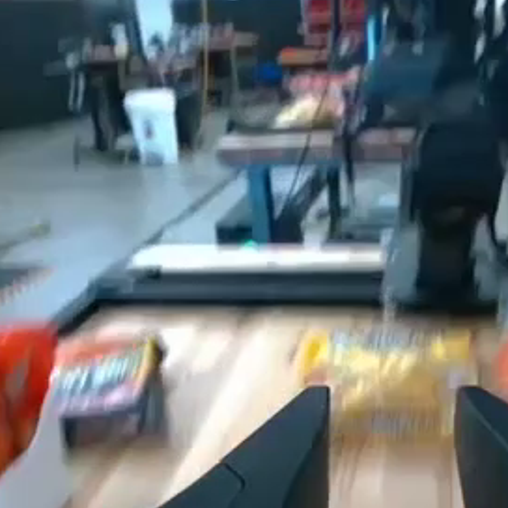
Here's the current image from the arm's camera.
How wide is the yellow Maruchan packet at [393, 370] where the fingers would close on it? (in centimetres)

~11 centimeters

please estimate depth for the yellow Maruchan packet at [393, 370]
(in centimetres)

~44 centimeters

